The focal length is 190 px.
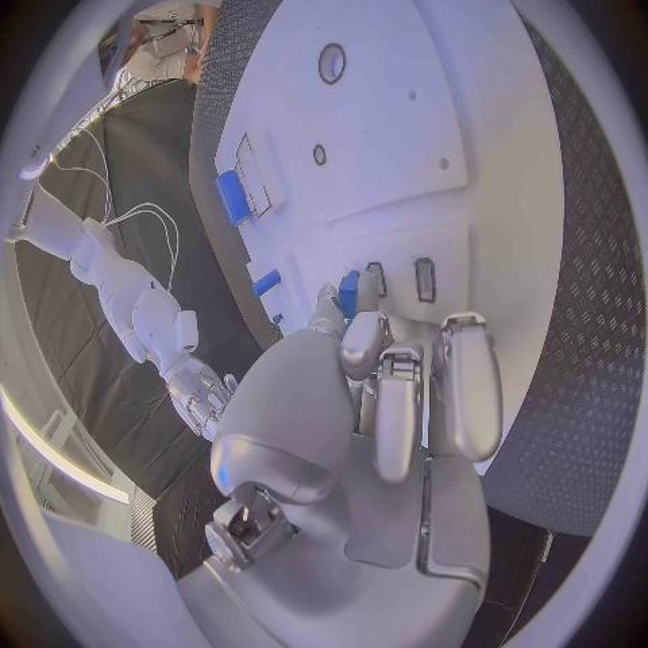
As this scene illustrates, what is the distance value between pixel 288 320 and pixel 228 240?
0.266 meters

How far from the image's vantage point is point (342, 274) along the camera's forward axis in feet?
0.540

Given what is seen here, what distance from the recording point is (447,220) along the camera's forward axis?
0.083 meters

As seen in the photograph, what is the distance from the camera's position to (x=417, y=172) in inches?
3.03

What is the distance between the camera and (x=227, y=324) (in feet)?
3.238

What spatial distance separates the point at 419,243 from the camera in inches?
3.87

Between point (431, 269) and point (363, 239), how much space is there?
0.054m

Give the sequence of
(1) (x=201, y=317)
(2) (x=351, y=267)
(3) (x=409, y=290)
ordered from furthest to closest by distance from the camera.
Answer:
(1) (x=201, y=317)
(2) (x=351, y=267)
(3) (x=409, y=290)

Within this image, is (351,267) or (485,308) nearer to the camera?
(485,308)

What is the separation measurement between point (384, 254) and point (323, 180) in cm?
6.7

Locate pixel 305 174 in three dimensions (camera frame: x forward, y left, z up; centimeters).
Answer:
(13.6, 1.8, 10.5)

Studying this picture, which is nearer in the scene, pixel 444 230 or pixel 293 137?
pixel 444 230

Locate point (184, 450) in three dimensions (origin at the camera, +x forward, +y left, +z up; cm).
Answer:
(78.9, 83.8, -58.3)

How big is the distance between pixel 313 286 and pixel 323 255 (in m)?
0.042

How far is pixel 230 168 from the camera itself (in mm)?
224

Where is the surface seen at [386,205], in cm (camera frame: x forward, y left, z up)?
(10.7, -4.0, 6.4)

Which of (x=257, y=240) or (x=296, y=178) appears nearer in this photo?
(x=296, y=178)

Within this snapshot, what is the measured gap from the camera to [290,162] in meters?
0.141

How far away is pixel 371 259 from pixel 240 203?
20.6 centimetres

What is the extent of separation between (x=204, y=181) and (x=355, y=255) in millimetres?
493

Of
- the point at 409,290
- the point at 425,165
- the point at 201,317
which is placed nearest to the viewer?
the point at 425,165

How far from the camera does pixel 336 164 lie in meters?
0.109

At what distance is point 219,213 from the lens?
37.9 centimetres
